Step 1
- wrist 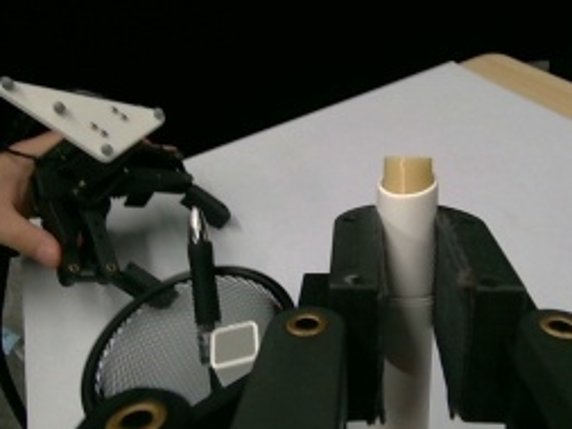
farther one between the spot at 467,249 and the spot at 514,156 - The spot at 514,156
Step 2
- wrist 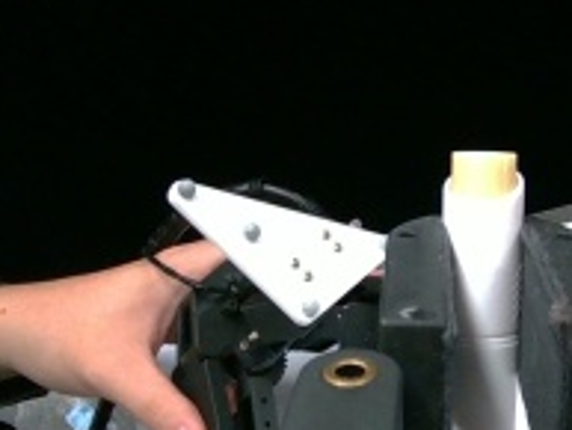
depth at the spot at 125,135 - 103cm
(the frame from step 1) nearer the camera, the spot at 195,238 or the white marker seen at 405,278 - The white marker seen at 405,278
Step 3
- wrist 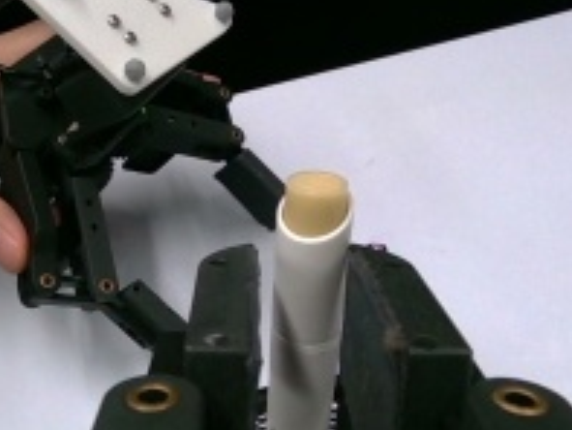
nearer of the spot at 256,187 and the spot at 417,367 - The spot at 417,367
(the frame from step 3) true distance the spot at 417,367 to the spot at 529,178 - 28cm
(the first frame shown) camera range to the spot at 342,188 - 44cm
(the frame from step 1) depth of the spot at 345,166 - 46cm
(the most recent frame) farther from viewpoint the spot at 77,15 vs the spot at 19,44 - The spot at 19,44
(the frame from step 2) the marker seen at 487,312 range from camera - 9cm
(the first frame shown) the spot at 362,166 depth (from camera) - 46cm
